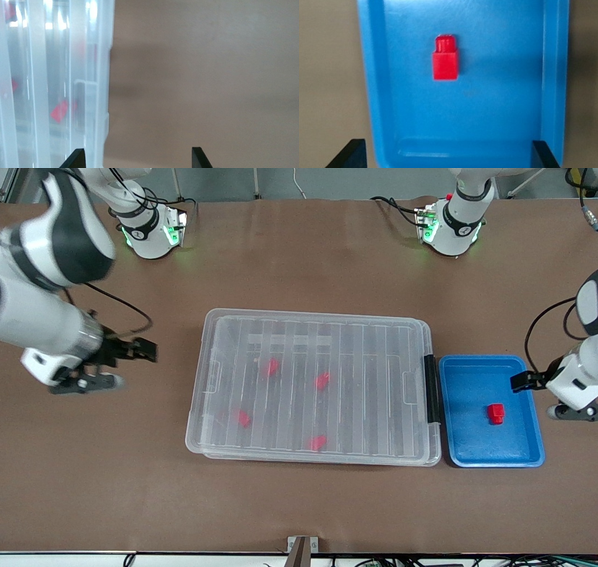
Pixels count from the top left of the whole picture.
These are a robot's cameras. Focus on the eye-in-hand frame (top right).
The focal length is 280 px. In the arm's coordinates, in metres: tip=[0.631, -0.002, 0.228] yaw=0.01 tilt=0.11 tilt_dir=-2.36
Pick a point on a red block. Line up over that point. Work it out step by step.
Red block: pixel (445, 59)
Going straight down, the gripper lands at: (471, 68)
Gap right in the image ≈ -0.032 m
Gap up in the image ≈ 0.020 m
Image right, in the arm's axes = (cos(yaw), sin(yaw)) = (cos(0.01), sin(0.01)) = (1.000, 0.010)
Image up, in the arm's axes = (-sin(yaw), cos(yaw)) = (-0.010, 1.000)
Move = gap right * image right + gap up * image up = -0.032 * (1.000, 0.010) + 0.020 * (-0.010, 1.000) = (-0.032, 0.020) m
Goal = tip + move = (0.631, -0.002) + (-0.032, 0.020) = (0.599, 0.018) m
Distance to move = sqrt((-0.032)^2 + 0.020^2) = 0.038 m
Lined up before moving (within 0.02 m)? 0.038 >= 0.02, so no
